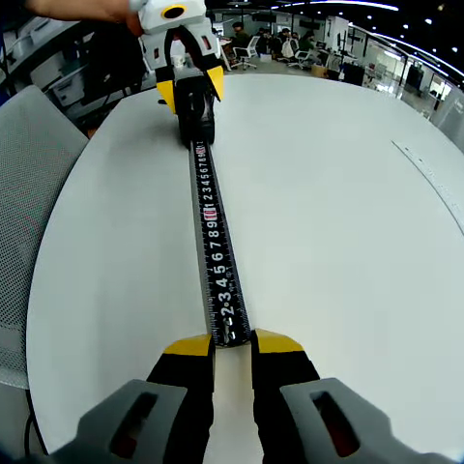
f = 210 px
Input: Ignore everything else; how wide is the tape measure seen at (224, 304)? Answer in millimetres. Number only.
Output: 23
